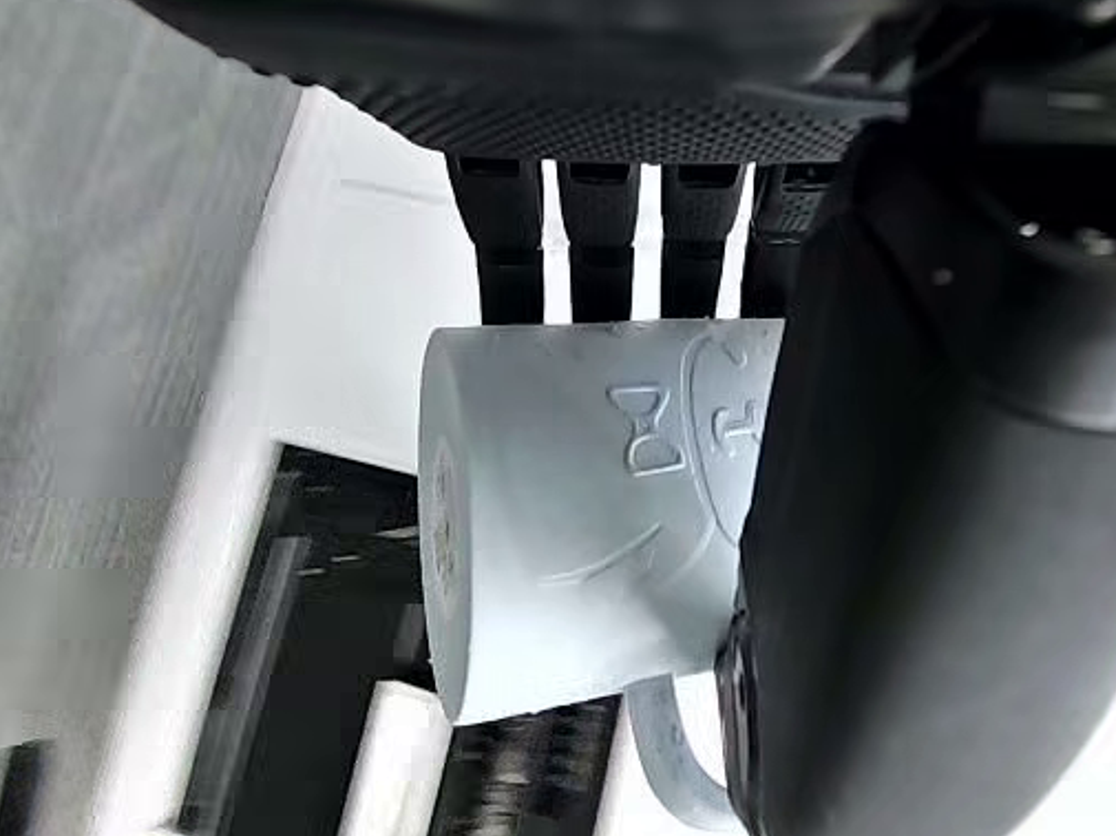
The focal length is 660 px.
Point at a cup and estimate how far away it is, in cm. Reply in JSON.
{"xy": [580, 523], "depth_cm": 10.4}
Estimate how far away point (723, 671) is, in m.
0.095
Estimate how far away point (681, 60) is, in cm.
5.0
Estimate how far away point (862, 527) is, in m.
0.050
